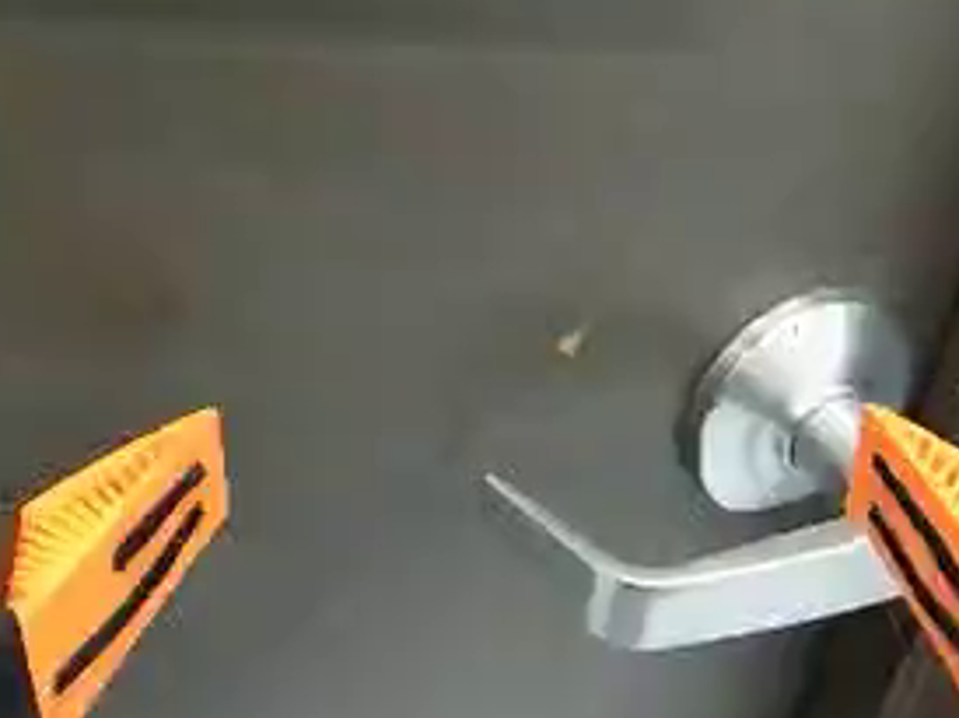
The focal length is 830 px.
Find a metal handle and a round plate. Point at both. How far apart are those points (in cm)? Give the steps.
Metal handle: pixel (775, 418), depth ≈ 27.2 cm
Round plate: pixel (827, 344), depth ≈ 26.9 cm
Gap in the image plane ≈ 2.9 cm
Depth gap = 27.2 − 26.9 = 0.3 cm
Total distance = √(gap in the image plane² + depth gap²) = √(2.9² + 0.3²) = 2.9 cm
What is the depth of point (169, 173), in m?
0.181
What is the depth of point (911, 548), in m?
0.157
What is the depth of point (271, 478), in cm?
21.9
